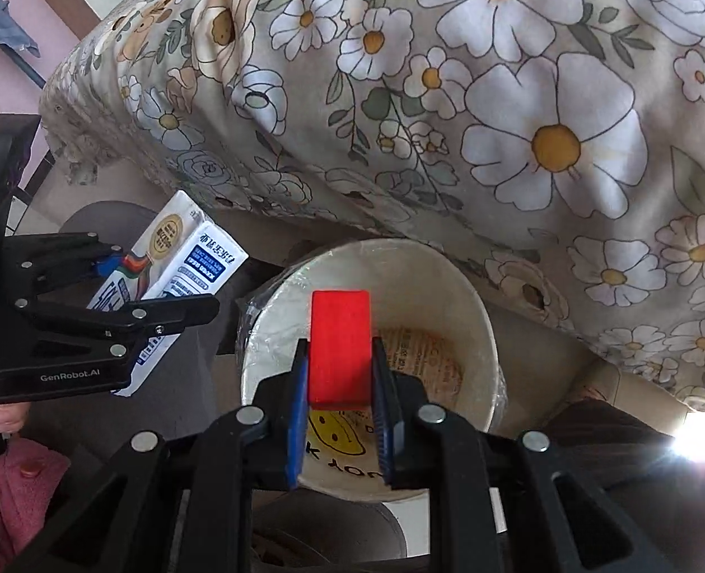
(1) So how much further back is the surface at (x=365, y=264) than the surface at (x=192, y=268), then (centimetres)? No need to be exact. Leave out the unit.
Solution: 21
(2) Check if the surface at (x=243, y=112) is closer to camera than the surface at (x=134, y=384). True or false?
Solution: False.
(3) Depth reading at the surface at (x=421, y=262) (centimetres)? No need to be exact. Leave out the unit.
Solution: 34
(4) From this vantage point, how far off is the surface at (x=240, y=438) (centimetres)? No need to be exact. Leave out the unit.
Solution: 7
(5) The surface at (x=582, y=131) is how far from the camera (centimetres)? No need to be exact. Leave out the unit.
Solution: 10
